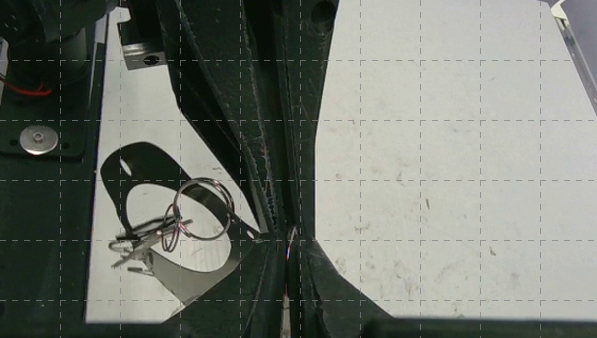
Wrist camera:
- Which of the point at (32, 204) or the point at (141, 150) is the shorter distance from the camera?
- The point at (32, 204)
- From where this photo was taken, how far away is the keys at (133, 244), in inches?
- 15.4 inches
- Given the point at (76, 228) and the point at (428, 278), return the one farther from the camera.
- The point at (428, 278)
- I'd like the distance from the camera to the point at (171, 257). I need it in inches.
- 15.6 inches
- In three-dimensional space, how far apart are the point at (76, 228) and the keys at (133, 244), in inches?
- 1.9 inches
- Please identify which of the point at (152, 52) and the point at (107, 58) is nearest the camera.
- The point at (152, 52)
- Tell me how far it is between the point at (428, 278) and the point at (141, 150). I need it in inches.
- 12.3 inches
